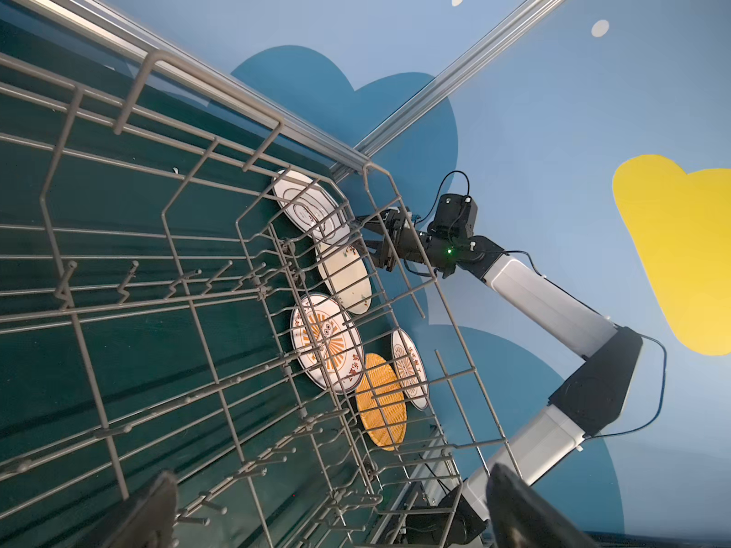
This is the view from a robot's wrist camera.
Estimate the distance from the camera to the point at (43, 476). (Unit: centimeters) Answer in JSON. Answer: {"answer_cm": 19.2}
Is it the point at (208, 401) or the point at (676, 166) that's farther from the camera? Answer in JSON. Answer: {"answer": "point at (676, 166)"}
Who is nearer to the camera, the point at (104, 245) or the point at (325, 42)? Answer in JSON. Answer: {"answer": "point at (104, 245)"}
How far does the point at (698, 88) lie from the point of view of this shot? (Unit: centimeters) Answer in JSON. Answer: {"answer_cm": 61.5}
